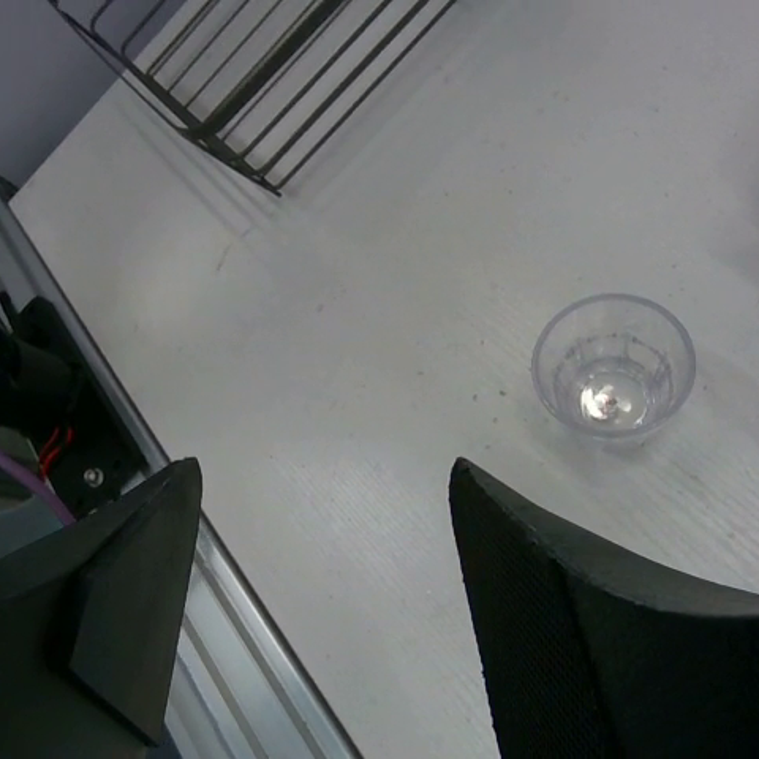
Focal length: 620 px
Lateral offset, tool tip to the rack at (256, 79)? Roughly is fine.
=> 4 cm left
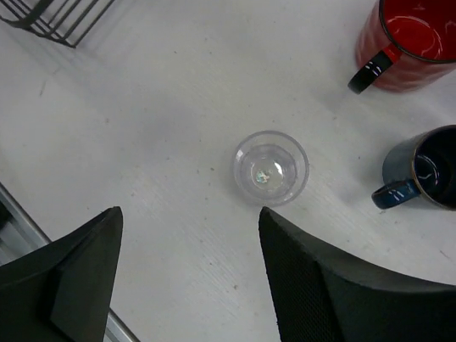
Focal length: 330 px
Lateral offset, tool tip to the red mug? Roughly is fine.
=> 22 cm right
